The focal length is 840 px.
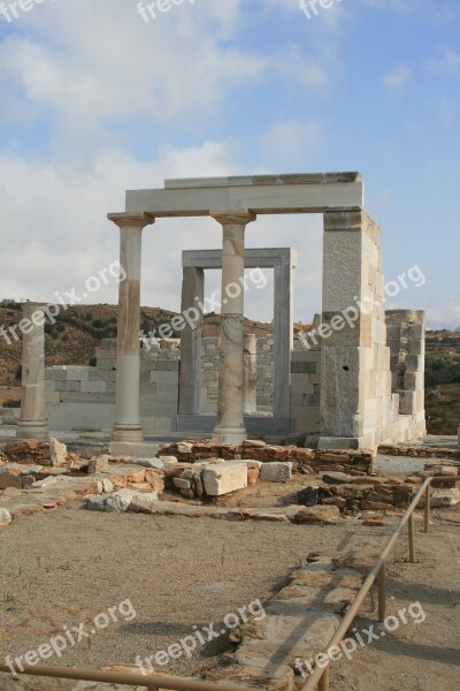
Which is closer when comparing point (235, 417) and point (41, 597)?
point (41, 597)

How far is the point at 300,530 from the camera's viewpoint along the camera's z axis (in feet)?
32.4

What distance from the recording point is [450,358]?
179ft

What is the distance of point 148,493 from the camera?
1209cm

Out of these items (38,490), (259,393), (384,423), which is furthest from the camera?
(259,393)

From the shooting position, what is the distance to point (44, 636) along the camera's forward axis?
5.98m

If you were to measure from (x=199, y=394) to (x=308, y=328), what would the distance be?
8.08 meters

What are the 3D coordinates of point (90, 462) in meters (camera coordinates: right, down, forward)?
(-2.30, 1.92, 13.79)

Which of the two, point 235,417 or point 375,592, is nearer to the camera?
point 375,592

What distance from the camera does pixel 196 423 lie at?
68.1ft

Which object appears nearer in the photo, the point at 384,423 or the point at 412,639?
the point at 412,639

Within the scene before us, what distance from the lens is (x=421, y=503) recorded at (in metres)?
11.5

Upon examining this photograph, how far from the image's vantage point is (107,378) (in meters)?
21.7

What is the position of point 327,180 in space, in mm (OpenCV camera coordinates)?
(1896, -3220, 16344)

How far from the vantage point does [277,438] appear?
18375 millimetres

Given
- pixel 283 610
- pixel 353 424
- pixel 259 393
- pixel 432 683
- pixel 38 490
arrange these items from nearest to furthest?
pixel 432 683 → pixel 283 610 → pixel 38 490 → pixel 353 424 → pixel 259 393

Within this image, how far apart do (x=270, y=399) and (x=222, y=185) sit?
48.9 feet

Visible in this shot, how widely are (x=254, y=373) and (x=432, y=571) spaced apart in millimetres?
19649

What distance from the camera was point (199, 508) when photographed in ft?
35.9

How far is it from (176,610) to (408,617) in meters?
1.76

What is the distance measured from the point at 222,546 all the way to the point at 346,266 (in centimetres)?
846

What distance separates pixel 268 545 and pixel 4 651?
3.83m

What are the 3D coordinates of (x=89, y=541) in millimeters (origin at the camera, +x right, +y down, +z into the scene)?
(-1515, 2109, 9008)
